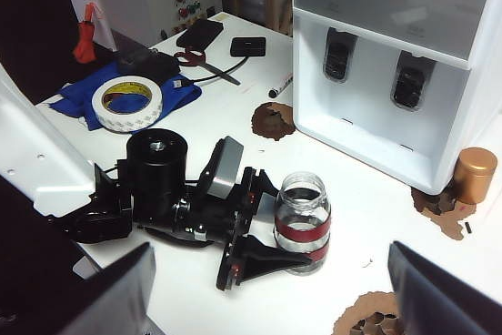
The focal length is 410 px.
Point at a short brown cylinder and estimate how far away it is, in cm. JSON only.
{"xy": [477, 162], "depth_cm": 53.5}
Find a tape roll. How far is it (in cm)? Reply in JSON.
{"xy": [122, 122], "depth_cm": 67.5}
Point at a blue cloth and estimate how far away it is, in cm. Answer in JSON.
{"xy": [75, 104], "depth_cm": 75.3}
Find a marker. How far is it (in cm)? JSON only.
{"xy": [275, 90], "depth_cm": 76.4}
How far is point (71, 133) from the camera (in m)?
0.71
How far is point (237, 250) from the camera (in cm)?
43.5
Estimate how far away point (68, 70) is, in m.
2.32
